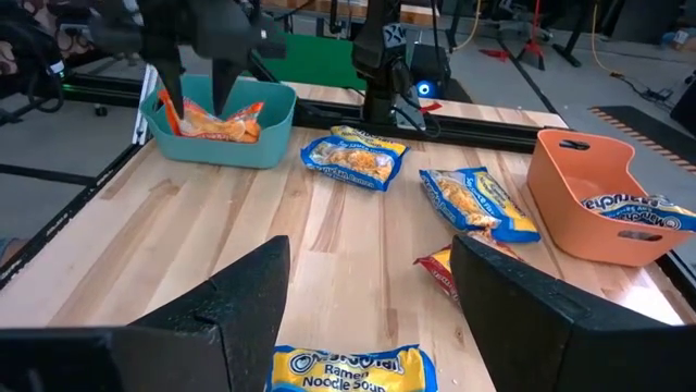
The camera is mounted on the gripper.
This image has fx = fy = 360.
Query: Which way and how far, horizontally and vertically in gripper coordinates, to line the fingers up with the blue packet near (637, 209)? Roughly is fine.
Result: Right: 314 millimetres, down: 95 millimetres
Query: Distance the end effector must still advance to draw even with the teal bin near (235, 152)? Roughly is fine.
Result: About 394 millimetres
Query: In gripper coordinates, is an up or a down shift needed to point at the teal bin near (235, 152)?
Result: Down
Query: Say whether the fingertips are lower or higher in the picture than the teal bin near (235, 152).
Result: Lower
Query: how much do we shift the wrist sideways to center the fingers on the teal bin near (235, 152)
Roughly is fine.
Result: Left: 165 millimetres
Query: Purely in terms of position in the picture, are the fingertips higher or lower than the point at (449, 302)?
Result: Higher
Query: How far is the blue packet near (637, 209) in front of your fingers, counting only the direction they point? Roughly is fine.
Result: About 265 millimetres
